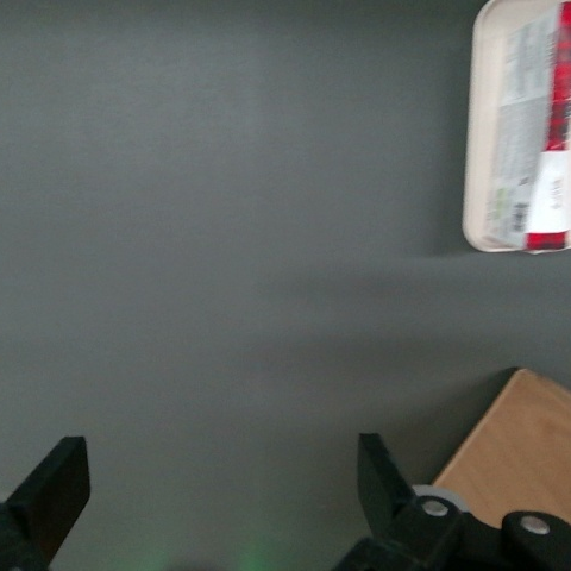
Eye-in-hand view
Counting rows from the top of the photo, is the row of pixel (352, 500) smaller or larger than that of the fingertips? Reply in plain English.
The row number is larger for pixel (352, 500).

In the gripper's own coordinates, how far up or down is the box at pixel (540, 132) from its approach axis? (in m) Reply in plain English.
Move 0.15 m up.

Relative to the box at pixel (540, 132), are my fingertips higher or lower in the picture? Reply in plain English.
In the picture, the fingertips appear lower than the box at pixel (540, 132).

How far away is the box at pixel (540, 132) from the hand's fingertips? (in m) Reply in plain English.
About 0.42 m straight-line.

